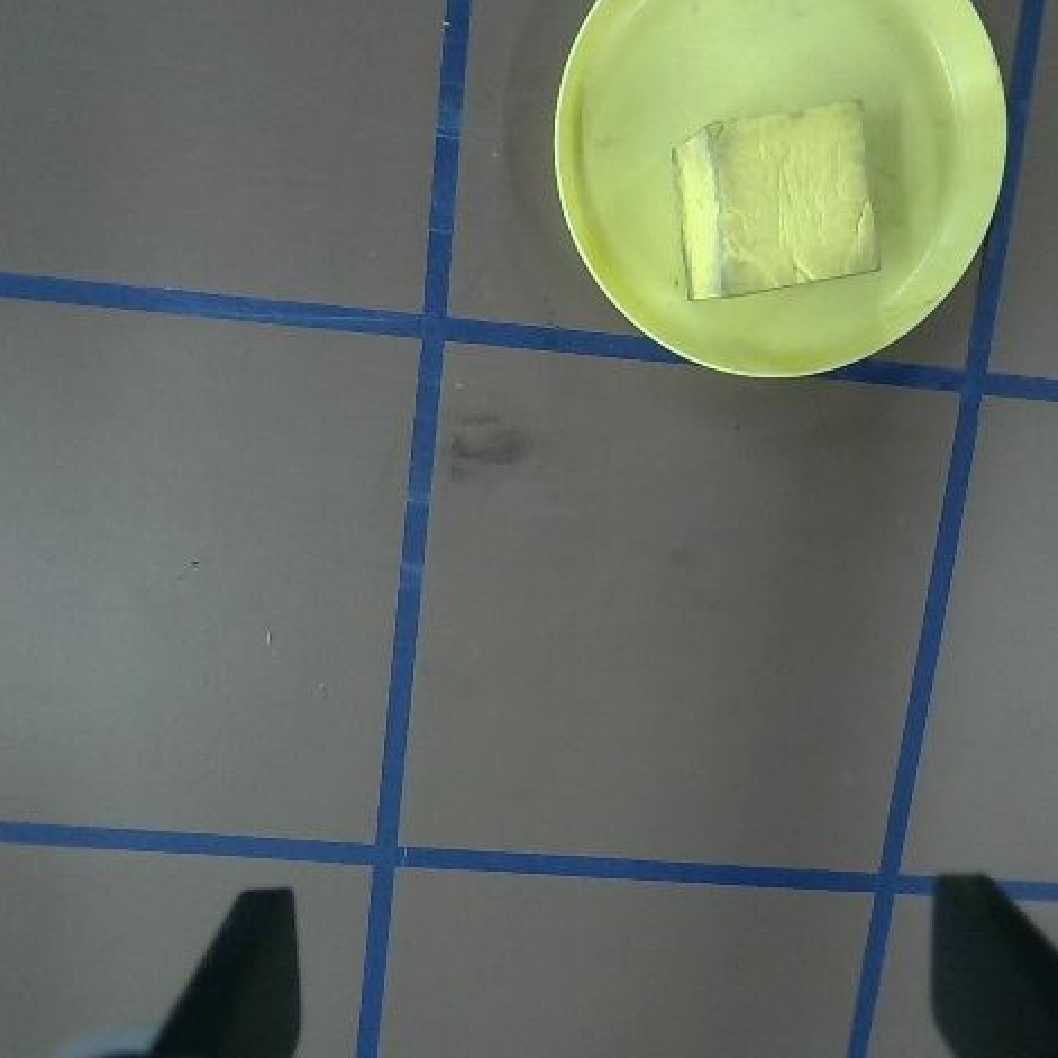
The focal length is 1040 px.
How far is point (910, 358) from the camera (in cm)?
45.0
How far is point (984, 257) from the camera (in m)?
0.444
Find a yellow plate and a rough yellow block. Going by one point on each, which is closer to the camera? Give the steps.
Yellow plate: at (675, 57), depth ≈ 41.9 cm
Rough yellow block: at (776, 205), depth ≈ 37.5 cm
Compare the depths: 37.5 < 41.9
Closer to the camera: rough yellow block
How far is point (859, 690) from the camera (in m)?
0.475
